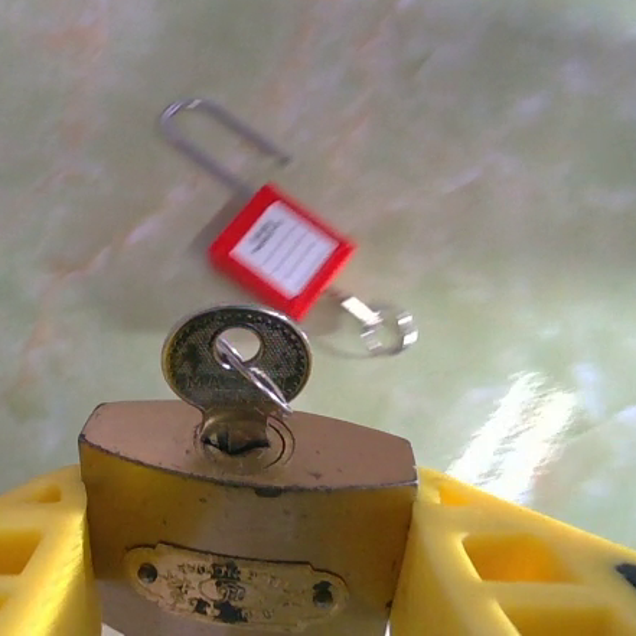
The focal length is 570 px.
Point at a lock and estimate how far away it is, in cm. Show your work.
Position in the image: (247, 517)
Edge pixels: (81, 470), (416, 470)
Size in the image = 416 − 81 = 335 px
Physical size ≈ 4.5 cm
Distance from the camera = focal length × physical size ÷ size in the image = 570 × 4.5 ÷ 335 = 7.7 cm
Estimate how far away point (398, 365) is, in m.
0.231
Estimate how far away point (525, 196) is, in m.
0.254
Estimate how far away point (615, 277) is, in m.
0.246
